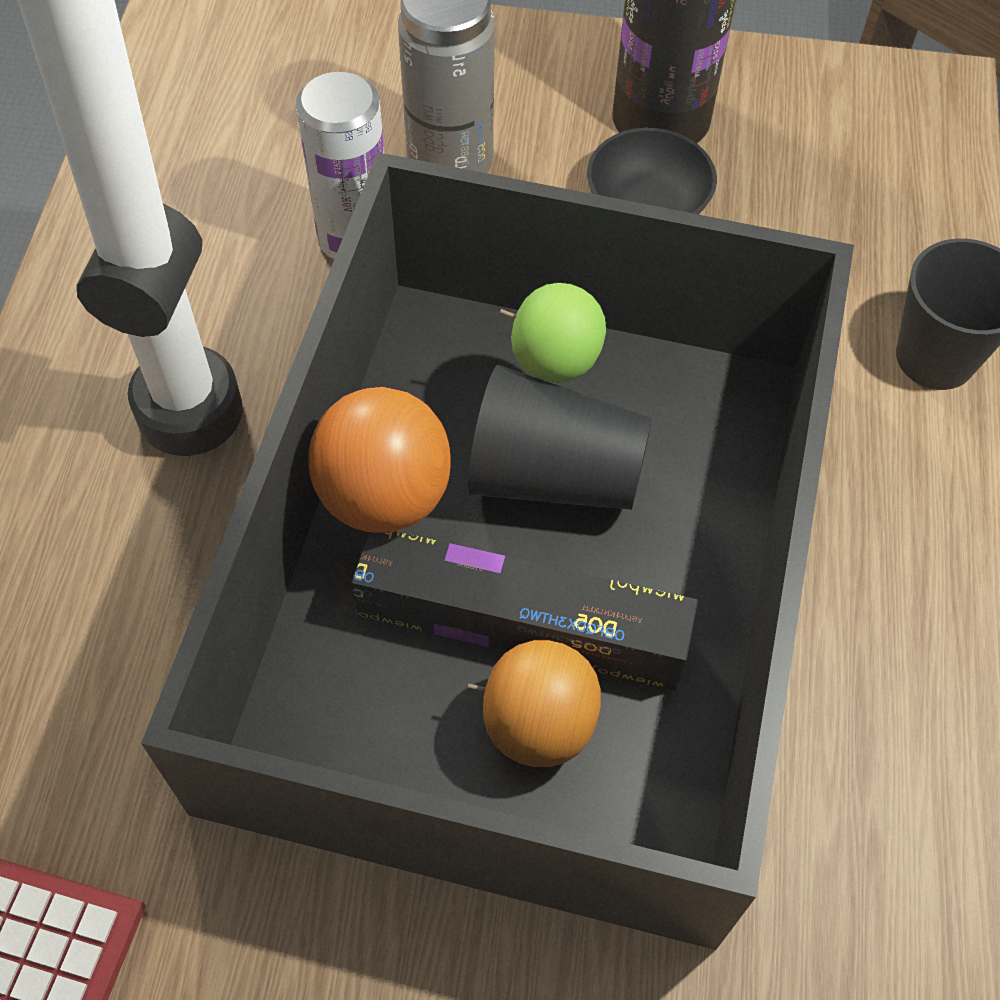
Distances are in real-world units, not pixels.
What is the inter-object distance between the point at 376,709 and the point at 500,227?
316 mm

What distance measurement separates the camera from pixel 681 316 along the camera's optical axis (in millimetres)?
886

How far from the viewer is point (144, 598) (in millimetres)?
814

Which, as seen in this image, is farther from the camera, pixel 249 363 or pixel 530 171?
pixel 530 171

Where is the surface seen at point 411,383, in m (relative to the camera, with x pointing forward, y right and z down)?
(0.891, -0.059, -0.078)

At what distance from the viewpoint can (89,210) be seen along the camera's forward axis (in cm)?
68.5

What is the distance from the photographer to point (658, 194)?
97.6cm

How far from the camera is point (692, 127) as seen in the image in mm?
987

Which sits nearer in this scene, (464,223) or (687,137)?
(464,223)

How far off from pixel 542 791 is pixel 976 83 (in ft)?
2.19

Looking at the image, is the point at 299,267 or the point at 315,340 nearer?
the point at 315,340

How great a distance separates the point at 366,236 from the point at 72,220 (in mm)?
273

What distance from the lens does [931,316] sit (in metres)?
0.83

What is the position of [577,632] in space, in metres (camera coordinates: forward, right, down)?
(0.752, 0.044, 0.075)

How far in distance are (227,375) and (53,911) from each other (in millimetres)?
339

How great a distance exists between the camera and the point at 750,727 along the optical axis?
27.40 inches

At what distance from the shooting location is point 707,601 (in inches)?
32.04
